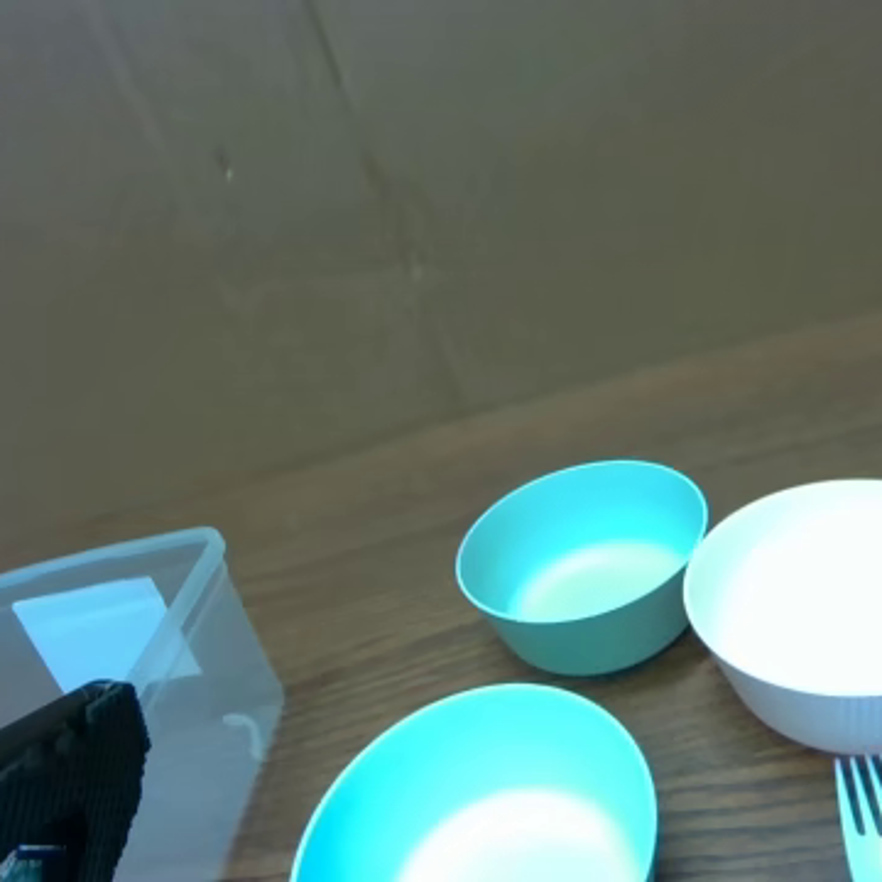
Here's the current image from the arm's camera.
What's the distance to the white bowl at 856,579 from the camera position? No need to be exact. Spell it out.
Thirteen inches.
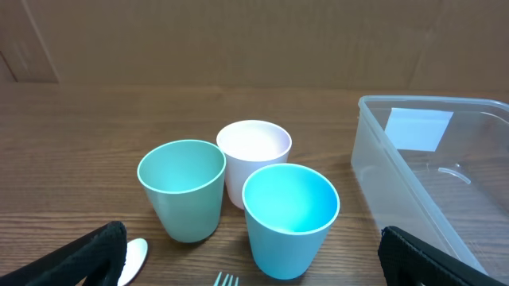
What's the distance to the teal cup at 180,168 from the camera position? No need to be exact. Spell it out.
Eleven inches.
